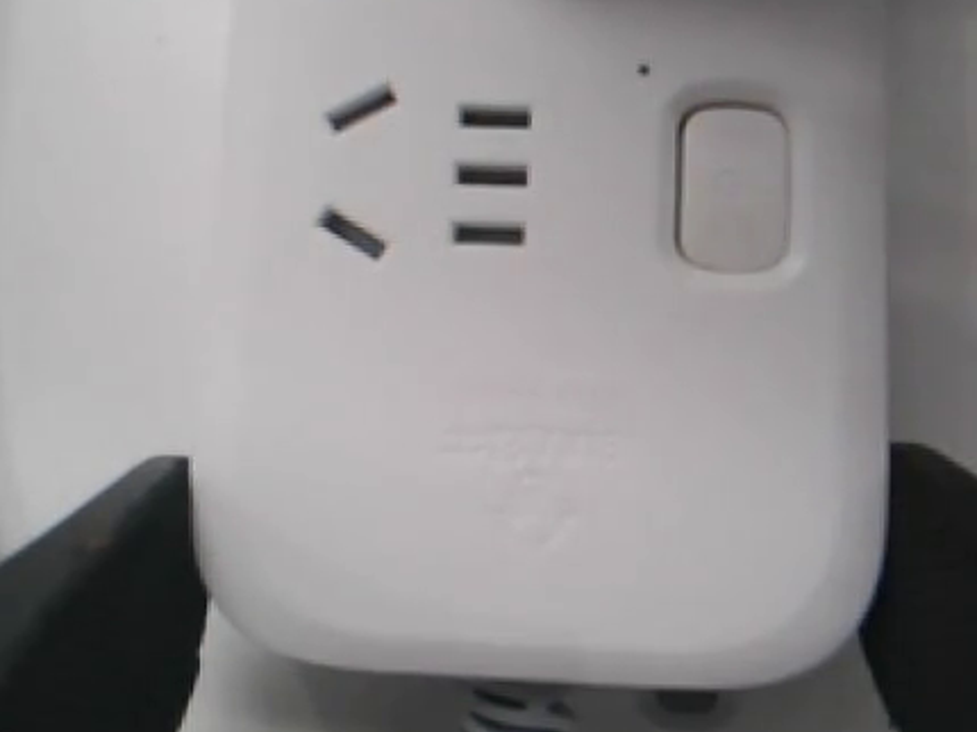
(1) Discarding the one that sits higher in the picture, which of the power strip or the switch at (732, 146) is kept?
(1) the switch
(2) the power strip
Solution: 2
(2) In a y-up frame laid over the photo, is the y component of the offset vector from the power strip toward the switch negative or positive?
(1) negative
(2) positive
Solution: 2
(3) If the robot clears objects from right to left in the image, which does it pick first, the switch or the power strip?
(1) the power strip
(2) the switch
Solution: 2
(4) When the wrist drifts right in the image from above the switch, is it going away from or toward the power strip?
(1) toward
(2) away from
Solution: 2
